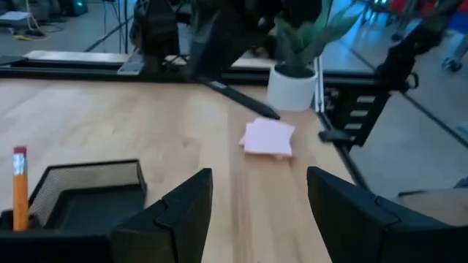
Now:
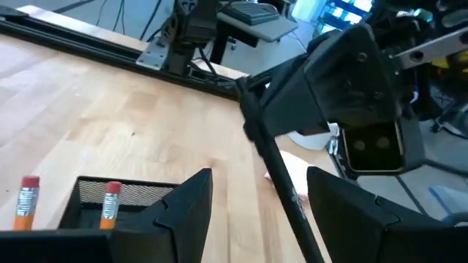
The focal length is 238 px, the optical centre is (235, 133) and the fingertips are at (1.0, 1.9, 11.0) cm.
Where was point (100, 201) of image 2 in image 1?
[76, 187]
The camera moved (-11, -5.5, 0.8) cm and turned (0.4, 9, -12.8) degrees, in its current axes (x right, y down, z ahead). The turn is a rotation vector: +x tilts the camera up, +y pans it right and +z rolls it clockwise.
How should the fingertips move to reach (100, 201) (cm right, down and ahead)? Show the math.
In image 1: (76, 187)
Lens distortion: small
With the camera's turn undone = (76, 187) rotated by (-0.4, -9, 12.8) degrees = (5, 150)
Disparity in x = 5 − 100 = -95 px
Pixels from centre = 5 − 235 = -230 px
Depth = (focal length × move right − pixels from centre × move ahead) / disparity = (238 × (-11) − (-230) × 0.8) / (-95) = (-2618 − (-184)) / (-95) = -2434 / (-95) = 25.6 cm
Right of the camera ≈ -14.7 cm
Down from the camera ≈ 7.4 cm
From the fingertips = (right, down, depth) − fingertips = (-14.7, 7.4, 25.6) − (1.0, 1.9, 11.0) = (-15.7, 5.5, 14.6) cm
Would closing now pinch that exact spot? no
